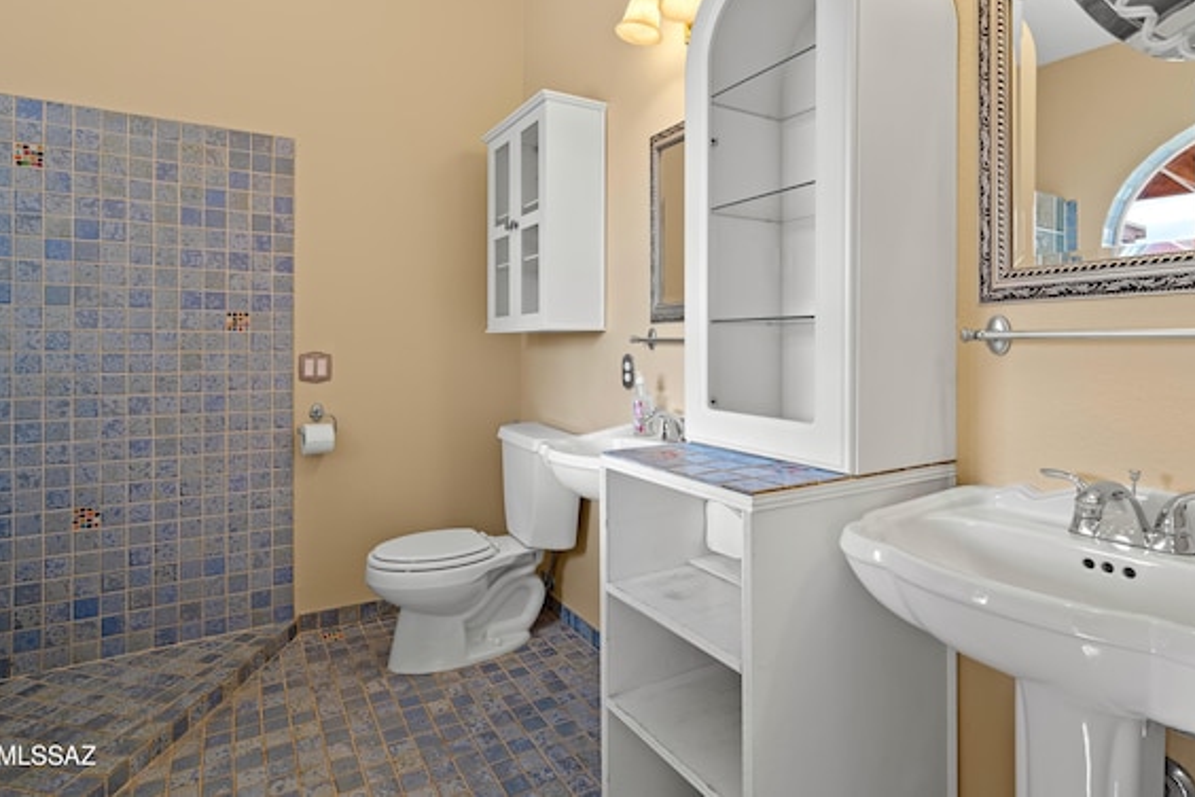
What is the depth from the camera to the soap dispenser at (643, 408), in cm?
210.2
